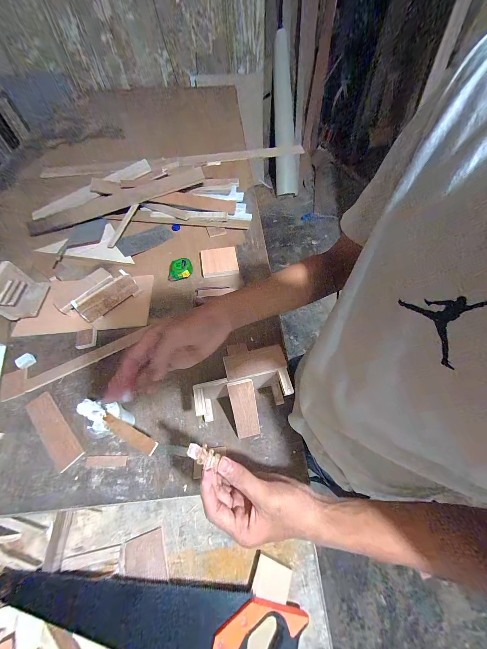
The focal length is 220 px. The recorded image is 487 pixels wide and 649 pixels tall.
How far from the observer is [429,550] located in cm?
23.8

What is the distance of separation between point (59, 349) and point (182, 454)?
1.417 ft

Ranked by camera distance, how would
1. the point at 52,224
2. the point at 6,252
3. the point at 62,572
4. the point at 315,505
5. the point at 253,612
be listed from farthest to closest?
1. the point at 6,252
2. the point at 52,224
3. the point at 62,572
4. the point at 253,612
5. the point at 315,505

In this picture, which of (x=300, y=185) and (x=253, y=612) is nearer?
(x=253, y=612)

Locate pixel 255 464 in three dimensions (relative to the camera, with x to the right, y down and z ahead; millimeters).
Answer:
(25, 292, 461)

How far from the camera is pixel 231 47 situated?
1.59 meters

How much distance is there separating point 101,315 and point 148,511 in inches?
19.03

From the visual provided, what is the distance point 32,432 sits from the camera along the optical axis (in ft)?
1.60

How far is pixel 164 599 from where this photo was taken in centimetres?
38.2

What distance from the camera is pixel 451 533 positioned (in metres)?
0.25

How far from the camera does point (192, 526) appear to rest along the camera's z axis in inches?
17.61

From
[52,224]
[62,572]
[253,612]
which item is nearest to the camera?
[253,612]

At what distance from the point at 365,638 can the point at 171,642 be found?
1105 millimetres

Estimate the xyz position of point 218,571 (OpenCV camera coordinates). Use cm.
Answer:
(-4.6, 45.8, 40.9)

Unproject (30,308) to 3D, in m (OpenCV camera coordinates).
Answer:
(-0.600, -0.046, 0.621)

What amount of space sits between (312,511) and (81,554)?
1.591ft

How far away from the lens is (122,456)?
0.46 metres

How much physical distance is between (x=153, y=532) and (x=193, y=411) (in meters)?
0.23

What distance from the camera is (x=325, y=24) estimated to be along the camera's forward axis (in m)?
1.73

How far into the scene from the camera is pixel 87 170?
1.07m

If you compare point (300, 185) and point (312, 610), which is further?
point (300, 185)

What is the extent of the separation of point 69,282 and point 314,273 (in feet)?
2.46

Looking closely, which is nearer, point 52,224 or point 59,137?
point 52,224
